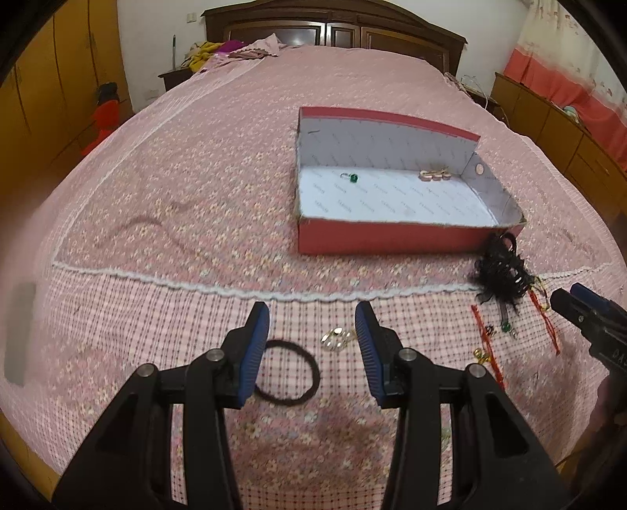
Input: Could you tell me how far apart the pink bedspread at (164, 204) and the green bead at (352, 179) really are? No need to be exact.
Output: 242 mm
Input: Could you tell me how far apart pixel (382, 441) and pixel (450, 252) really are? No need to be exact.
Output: 191 mm
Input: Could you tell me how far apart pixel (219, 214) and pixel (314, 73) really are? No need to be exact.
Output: 854 mm
